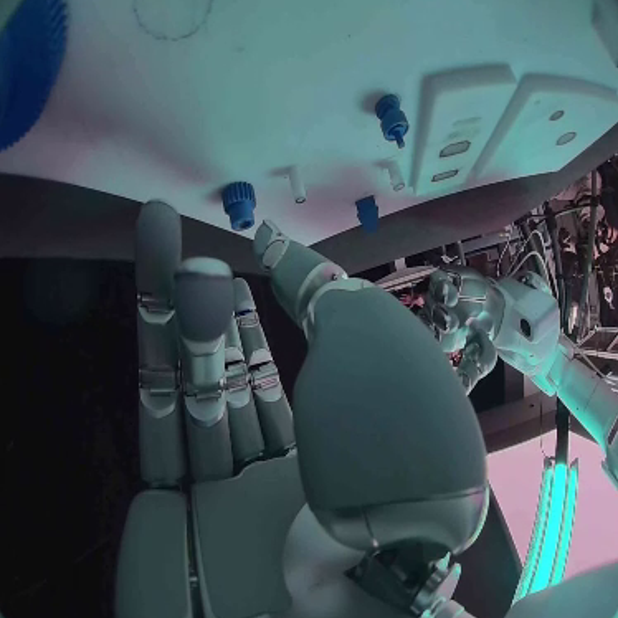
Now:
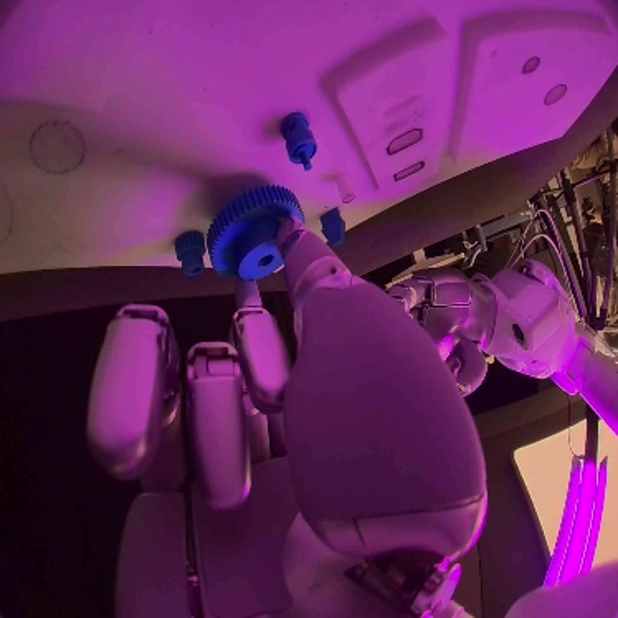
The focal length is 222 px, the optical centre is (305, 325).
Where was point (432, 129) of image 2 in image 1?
[475, 145]
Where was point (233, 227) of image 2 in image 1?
moved
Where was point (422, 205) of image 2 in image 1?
[433, 211]
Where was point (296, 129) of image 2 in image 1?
[392, 111]
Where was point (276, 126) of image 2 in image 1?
[373, 102]
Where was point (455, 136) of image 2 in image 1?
[486, 155]
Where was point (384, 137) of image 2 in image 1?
[444, 142]
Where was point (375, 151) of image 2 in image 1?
[433, 151]
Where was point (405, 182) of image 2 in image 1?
[438, 184]
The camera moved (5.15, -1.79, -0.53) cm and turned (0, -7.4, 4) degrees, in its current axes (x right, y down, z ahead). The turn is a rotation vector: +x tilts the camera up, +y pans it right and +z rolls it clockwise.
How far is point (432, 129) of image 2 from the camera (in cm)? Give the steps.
Same point in image 1: (475, 145)
Lens distortion: too large to triangulate
Depth by eye ≈ 9.8 cm
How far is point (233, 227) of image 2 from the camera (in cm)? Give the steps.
Same point in image 1: it moved, so can't triangulate
Depth by eye ≈ 11.1 cm
